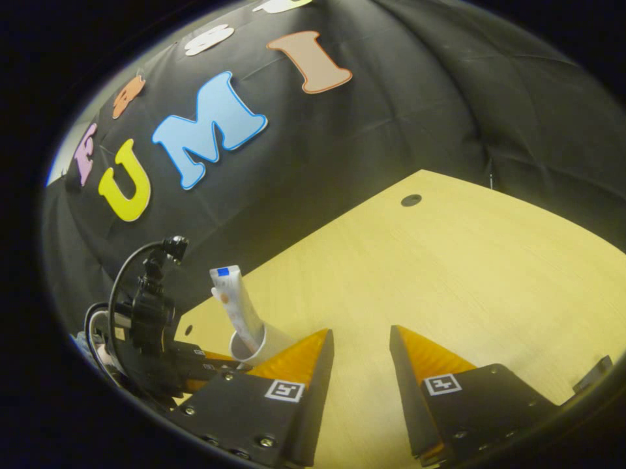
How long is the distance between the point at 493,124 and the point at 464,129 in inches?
4.28

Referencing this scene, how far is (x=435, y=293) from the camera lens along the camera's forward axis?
9.21 inches

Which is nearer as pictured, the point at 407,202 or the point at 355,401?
the point at 355,401

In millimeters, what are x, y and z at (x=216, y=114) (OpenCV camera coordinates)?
(-282, -381, 464)

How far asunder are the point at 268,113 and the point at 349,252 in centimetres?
45.0

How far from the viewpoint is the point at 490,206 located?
0.293 m

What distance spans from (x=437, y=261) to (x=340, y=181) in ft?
1.267

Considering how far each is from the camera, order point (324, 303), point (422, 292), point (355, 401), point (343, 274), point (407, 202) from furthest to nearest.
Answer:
1. point (407, 202)
2. point (343, 274)
3. point (324, 303)
4. point (422, 292)
5. point (355, 401)

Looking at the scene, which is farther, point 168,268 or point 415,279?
point 168,268

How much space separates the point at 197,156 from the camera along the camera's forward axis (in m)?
0.535

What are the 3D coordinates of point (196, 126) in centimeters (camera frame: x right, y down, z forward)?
(-35.2, -36.0, 48.1)

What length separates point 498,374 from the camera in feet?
0.144

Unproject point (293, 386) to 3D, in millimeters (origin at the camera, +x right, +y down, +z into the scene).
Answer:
(-11, 70, 67)

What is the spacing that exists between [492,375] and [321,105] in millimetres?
624

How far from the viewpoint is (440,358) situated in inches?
3.06

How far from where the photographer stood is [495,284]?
0.604ft

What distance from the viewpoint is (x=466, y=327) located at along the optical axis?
16.9cm

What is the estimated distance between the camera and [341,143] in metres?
0.528

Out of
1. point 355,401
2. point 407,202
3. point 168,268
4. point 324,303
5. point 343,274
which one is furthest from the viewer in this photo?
point 168,268

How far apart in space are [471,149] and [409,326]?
655 mm

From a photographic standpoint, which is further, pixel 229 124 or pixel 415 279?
pixel 229 124

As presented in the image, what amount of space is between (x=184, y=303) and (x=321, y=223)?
70.0cm

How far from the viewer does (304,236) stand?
2.129ft
